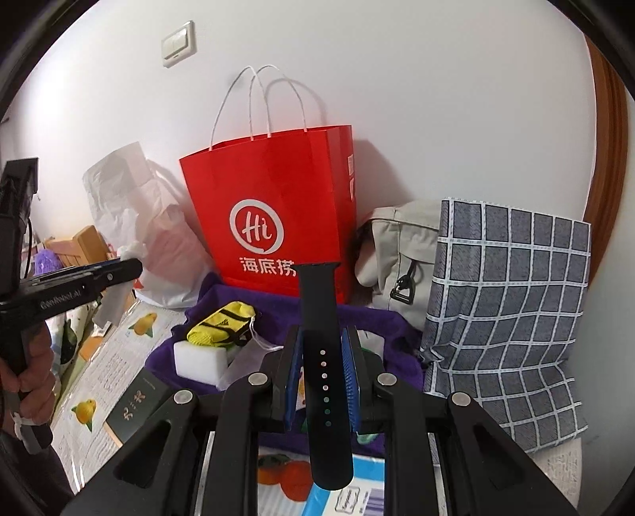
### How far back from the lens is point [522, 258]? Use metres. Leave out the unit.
0.208

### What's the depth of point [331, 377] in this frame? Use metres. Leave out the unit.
0.105

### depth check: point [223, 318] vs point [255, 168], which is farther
point [223, 318]

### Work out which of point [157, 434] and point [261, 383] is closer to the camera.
point [157, 434]

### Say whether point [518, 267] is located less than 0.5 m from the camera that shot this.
Yes.

